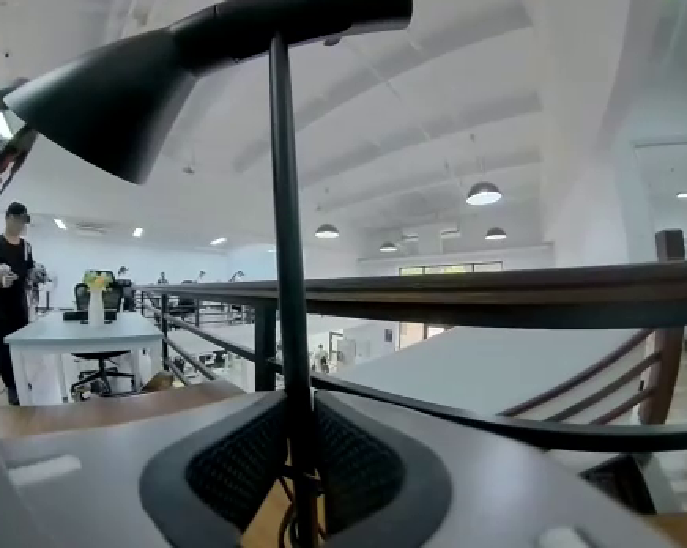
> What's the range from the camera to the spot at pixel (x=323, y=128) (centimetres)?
Approximately 404.1 cm.
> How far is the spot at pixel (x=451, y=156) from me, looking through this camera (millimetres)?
It's 4540 mm away.
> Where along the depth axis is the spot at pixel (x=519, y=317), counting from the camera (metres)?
I'd estimate 0.304 m.
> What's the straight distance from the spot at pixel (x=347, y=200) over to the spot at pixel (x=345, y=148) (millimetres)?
Looks like 1637 mm.
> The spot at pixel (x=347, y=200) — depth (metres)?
It's about 6.217 m away.
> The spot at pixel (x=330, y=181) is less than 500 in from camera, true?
Yes.
